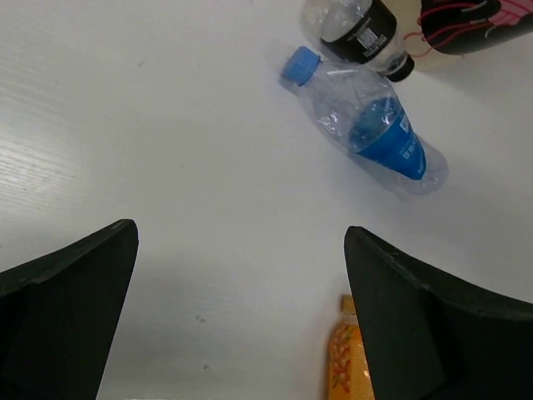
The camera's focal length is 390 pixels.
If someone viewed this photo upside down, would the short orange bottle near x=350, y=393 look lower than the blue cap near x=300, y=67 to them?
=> No
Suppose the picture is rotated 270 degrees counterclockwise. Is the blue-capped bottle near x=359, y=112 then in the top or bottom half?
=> Bottom
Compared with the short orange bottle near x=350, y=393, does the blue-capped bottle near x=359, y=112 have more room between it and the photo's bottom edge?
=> Yes
